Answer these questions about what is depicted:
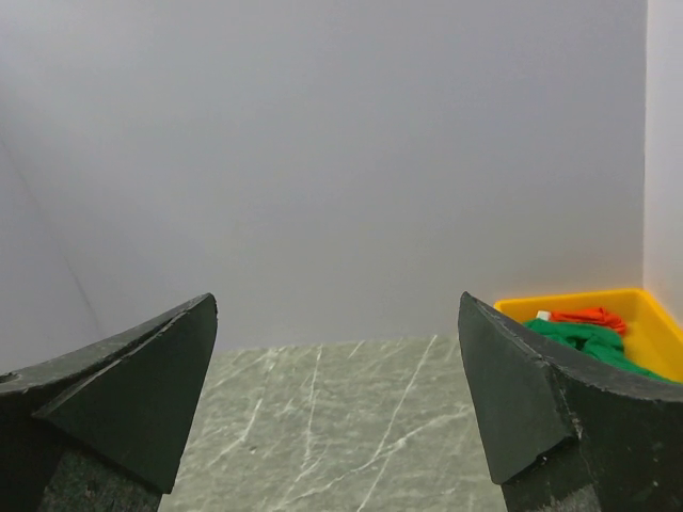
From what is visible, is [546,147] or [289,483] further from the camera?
[546,147]

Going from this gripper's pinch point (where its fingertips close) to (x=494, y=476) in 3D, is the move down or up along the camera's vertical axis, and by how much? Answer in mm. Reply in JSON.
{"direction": "down", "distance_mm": 40}

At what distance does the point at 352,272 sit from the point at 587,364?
742 millimetres

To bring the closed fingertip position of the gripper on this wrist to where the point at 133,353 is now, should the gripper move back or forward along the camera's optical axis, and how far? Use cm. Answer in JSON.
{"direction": "back", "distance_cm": 5.5}

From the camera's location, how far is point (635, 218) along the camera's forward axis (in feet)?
2.22

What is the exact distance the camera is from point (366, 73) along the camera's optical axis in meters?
0.68

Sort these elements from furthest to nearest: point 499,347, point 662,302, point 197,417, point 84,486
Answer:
point 197,417
point 662,302
point 499,347
point 84,486

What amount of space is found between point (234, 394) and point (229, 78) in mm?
584

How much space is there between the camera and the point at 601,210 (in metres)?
0.68

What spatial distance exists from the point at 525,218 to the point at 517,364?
2.223ft

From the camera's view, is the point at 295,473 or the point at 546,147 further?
the point at 546,147

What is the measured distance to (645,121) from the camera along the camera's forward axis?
0.62 metres

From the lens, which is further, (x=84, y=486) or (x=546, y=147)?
(x=546, y=147)

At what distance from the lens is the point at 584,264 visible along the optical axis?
2.369 ft

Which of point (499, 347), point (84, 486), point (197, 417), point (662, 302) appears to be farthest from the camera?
point (197, 417)

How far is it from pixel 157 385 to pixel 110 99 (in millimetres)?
875

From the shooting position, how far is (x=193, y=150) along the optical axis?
803 mm

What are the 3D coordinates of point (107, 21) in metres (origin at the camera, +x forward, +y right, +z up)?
(0.743, -0.434, 0.416)

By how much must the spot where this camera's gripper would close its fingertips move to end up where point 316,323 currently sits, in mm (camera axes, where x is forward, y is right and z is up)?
(742, -65, -128)

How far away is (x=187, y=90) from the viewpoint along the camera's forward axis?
2.493ft

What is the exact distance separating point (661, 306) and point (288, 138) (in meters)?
0.67

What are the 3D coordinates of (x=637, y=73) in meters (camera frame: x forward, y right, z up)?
(0.600, 0.416, 0.262)

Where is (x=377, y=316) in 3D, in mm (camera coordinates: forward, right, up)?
(851, 55, -125)

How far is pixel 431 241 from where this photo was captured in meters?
0.77

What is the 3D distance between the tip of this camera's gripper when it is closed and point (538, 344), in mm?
72

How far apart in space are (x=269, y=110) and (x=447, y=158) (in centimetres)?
32.2

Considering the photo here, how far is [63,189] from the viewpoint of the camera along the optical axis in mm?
909
